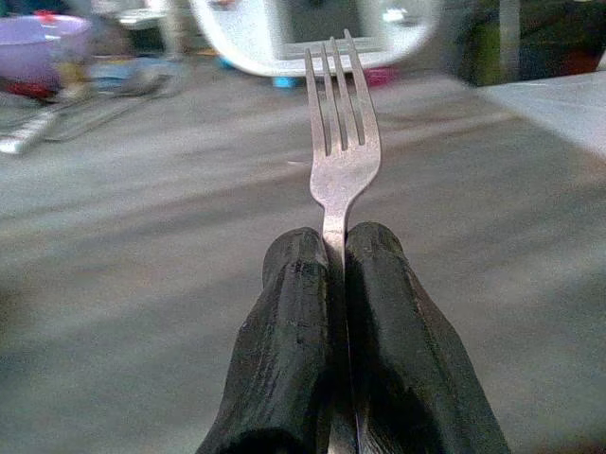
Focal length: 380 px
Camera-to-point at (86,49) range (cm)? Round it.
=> approximately 49 centimetres
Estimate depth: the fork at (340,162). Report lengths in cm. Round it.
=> approximately 12 centimetres
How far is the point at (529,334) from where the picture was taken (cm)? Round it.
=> approximately 16 centimetres
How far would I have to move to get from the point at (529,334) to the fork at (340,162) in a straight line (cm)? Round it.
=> approximately 11 centimetres
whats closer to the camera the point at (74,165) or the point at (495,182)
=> the point at (495,182)
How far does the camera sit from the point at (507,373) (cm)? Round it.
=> approximately 15 centimetres
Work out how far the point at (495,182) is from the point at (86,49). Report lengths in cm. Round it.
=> approximately 51 centimetres
